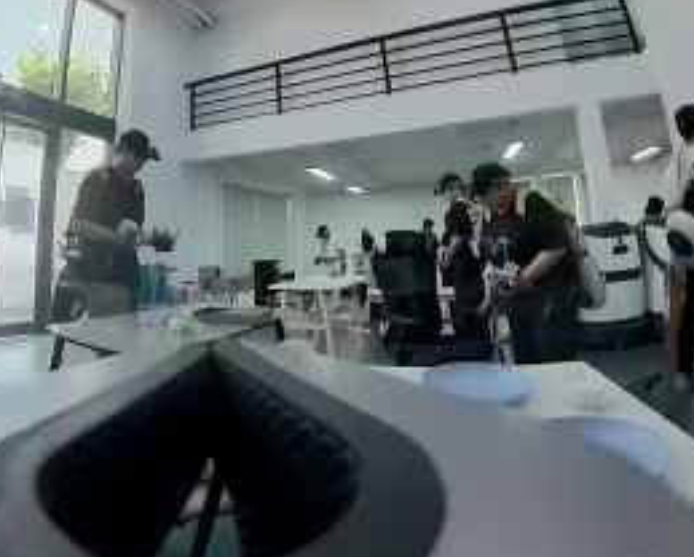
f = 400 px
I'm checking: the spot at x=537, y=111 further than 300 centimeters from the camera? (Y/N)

Y

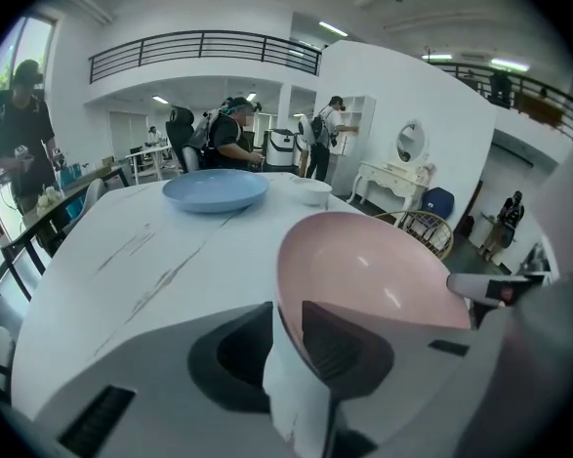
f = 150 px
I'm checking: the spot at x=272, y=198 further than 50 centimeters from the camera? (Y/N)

N

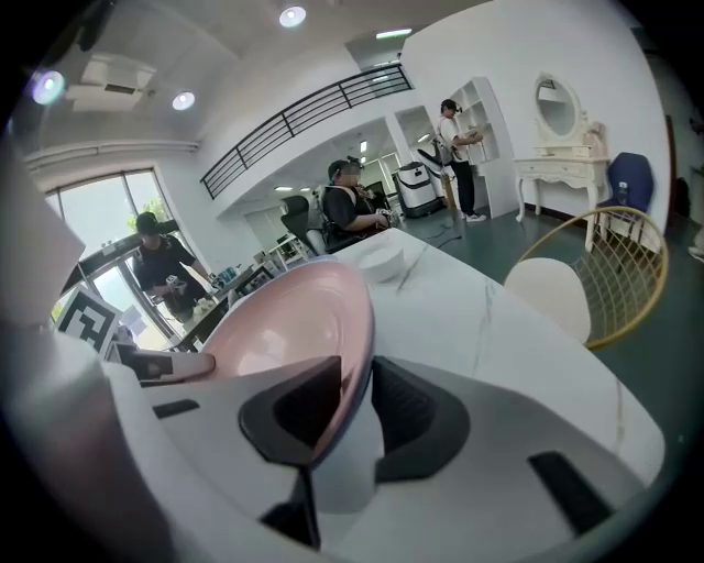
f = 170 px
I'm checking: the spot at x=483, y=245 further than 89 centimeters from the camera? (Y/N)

Y

